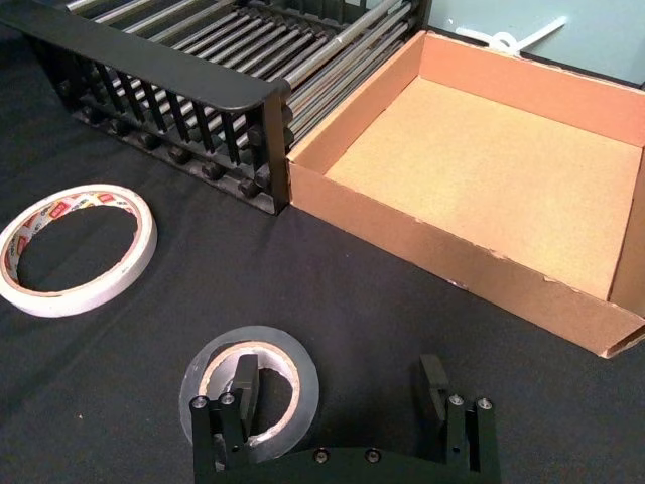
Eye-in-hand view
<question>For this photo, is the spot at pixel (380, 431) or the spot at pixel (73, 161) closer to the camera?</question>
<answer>The spot at pixel (380, 431) is the nearer one.</answer>
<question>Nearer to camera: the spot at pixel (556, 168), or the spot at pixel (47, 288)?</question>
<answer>Closer: the spot at pixel (47, 288)</answer>
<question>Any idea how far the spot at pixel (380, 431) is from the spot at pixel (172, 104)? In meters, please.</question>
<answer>I get 0.223 m.</answer>
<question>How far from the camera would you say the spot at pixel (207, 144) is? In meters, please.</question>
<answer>Approximately 0.258 m.</answer>
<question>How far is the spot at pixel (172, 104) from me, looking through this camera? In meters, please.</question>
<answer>It's about 0.249 m away.</answer>
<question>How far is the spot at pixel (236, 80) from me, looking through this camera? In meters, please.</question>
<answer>Maybe 0.197 m.</answer>
